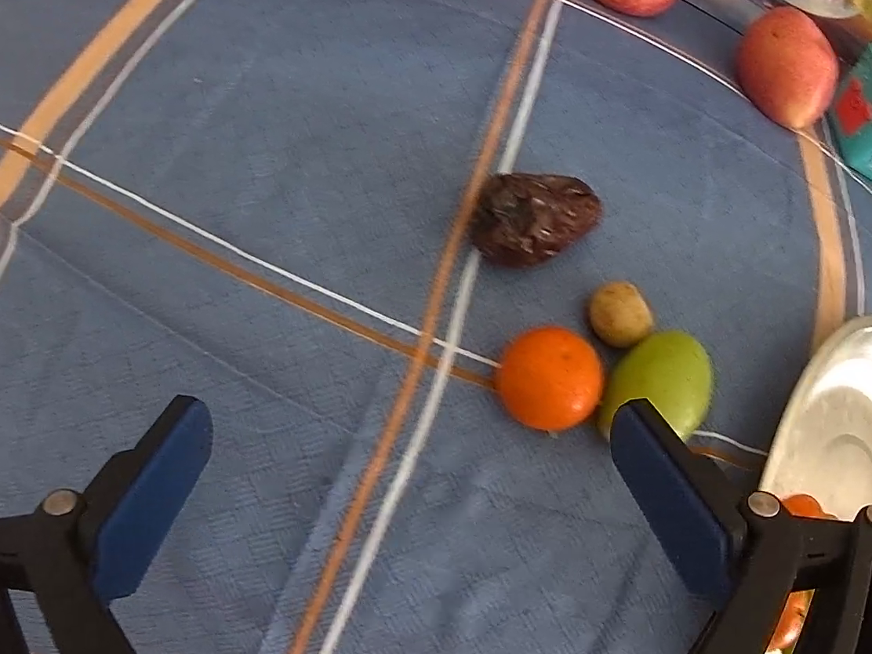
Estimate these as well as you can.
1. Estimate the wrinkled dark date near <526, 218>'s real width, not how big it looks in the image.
It's about 1.4 inches across.
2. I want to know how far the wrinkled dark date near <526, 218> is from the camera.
6.5 inches, roughly.
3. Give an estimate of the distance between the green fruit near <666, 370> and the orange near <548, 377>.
Best guess: 1.7 inches.
